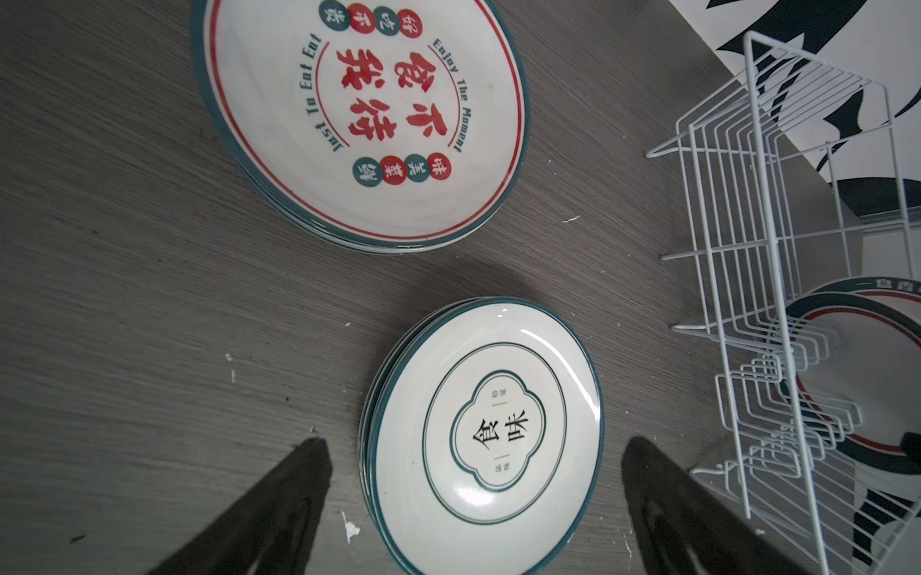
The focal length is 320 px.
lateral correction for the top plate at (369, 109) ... left
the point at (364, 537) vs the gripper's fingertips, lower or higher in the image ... lower
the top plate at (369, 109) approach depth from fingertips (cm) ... 16.6
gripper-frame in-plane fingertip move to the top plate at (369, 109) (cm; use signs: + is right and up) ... [-6.4, 8.5]
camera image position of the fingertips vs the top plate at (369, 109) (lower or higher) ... lower
